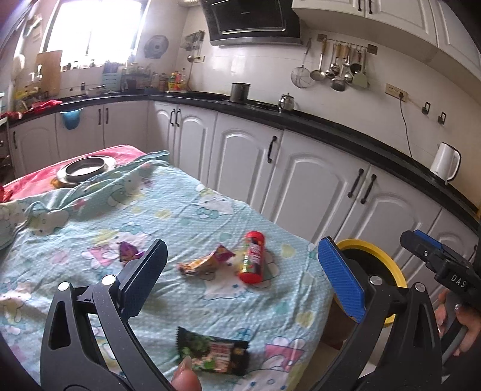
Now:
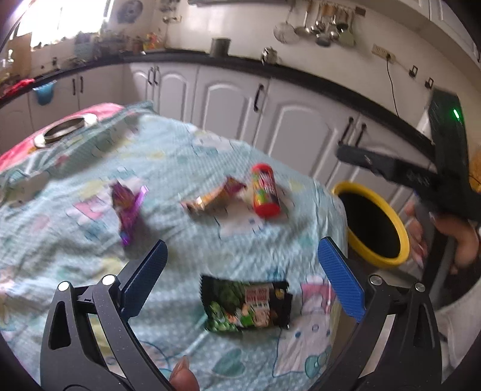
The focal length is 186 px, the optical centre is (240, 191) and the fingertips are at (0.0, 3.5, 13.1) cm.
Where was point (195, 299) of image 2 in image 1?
[173, 342]
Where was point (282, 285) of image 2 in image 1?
[243, 345]
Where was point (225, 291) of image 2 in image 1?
[196, 341]
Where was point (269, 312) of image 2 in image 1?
[228, 362]
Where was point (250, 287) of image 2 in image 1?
[215, 343]
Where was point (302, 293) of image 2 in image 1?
[264, 352]
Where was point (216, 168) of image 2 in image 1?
[214, 233]
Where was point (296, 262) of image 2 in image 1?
[266, 326]
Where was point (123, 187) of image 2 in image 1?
[128, 245]
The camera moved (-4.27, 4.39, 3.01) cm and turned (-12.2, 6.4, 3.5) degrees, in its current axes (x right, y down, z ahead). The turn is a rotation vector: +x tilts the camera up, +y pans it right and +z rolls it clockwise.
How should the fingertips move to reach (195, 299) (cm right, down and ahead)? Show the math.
In image 1: (173, 342)
Lens distortion: too large to triangulate
Depth by eye ≈ 13.5 cm
Right of the camera ≈ -3.8 cm
Down from the camera ≈ 9.2 cm
Offset = (right, down, depth) − fingertips = (-3.8, 9.2, 13.5) − (0.0, 3.5, 13.1) = (-3.8, 5.7, 0.4) cm
Between the fingers? no
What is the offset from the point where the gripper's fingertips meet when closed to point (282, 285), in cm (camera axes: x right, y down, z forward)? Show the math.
In image 1: (243, 345)
Lens distortion: significant, but it mostly cancels in the depth
Without the rotation = (243, 345) rotated by (12.2, -6.4, -3.5) degrees = (230, 288)
Parallax in x = 230 − 282 = -52 px
Pixels from centre = 230 − 240 = -10 px
Depth = (focal length × move right − pixels from centre × move ahead) / parallax = (186 × (-4.27) − (-10) × 3.01) / (-52) = (-794.22 − (-30.1)) / (-52) = -764.12 / (-52) = 14.7 cm
Right of the camera ≈ 3.8 cm
Down from the camera ≈ 8.4 cm
Offset = (right, down, depth) − fingertips = (3.8, 8.4, 14.7) − (0.0, 3.5, 13.1) = (3.8, 4.9, 1.6) cm
Between the fingers? no
